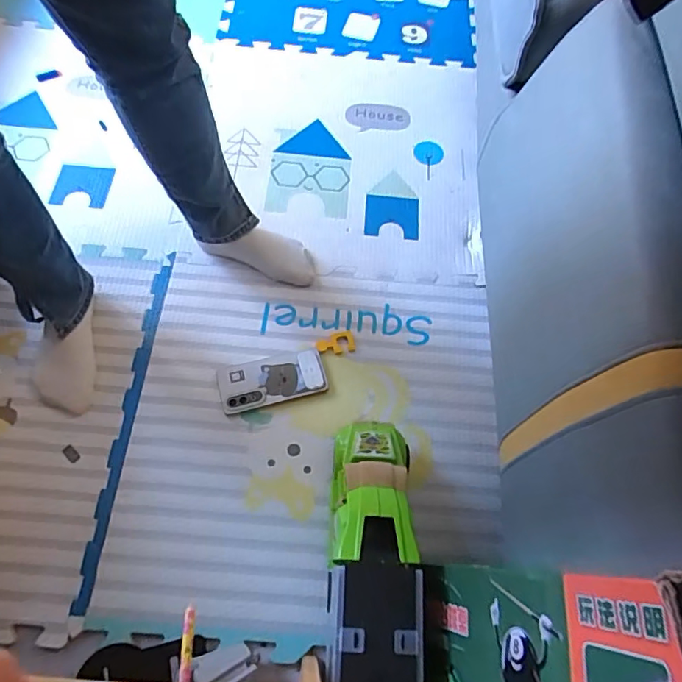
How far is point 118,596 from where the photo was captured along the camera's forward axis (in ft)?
2.194

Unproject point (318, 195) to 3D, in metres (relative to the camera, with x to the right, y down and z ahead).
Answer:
(-0.041, -0.270, 0.974)

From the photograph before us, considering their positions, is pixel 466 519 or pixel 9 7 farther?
pixel 9 7

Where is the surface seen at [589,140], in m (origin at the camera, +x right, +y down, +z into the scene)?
(0.257, -0.207, 0.546)

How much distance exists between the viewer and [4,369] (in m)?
0.789

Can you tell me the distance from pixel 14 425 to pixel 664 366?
2.656ft

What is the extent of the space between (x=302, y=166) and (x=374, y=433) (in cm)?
55.9

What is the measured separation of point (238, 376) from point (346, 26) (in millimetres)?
866

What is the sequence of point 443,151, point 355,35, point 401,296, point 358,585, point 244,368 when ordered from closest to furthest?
1. point 358,585
2. point 244,368
3. point 401,296
4. point 443,151
5. point 355,35

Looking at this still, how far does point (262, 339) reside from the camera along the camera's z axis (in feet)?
2.748

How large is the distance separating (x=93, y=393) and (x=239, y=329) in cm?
23.6

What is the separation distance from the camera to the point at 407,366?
33.09 inches

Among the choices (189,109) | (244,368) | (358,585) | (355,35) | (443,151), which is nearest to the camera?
(358,585)

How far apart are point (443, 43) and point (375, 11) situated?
182 millimetres

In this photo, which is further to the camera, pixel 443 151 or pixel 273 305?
pixel 443 151

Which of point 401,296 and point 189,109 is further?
point 401,296

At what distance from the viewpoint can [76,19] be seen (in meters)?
0.498

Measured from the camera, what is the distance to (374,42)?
117.1 cm

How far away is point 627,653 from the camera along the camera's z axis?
1.026ft

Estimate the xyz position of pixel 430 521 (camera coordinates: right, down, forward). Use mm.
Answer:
(127, 259, 750)

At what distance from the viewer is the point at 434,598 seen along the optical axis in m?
0.591

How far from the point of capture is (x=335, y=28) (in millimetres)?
1170

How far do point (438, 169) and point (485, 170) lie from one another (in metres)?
0.235
